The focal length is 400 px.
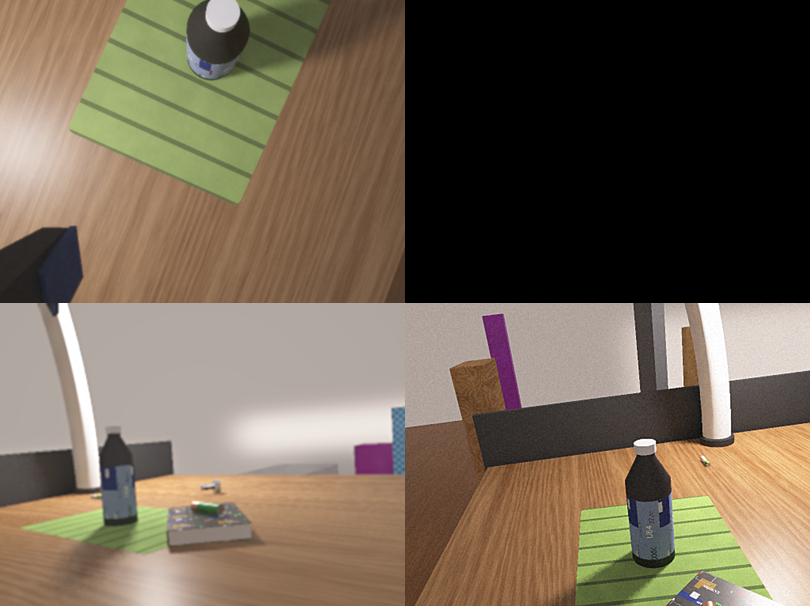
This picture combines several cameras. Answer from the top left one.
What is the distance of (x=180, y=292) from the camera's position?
1.786 feet

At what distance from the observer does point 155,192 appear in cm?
54.0

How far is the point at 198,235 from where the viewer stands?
0.54 m

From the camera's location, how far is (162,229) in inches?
21.33

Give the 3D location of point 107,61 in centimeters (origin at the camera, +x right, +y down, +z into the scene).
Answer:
(-12.7, -12.1, 53.3)

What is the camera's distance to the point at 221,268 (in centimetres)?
54.6

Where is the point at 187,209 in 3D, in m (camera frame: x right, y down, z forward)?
(-0.021, 0.079, 0.542)

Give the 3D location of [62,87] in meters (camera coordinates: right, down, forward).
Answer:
(-0.186, -0.085, 0.533)

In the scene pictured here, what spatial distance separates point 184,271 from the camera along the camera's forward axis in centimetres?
54.4

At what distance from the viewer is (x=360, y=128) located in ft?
1.80

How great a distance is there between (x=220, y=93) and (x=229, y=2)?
195mm

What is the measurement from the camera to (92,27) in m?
0.53

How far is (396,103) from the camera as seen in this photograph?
550 millimetres
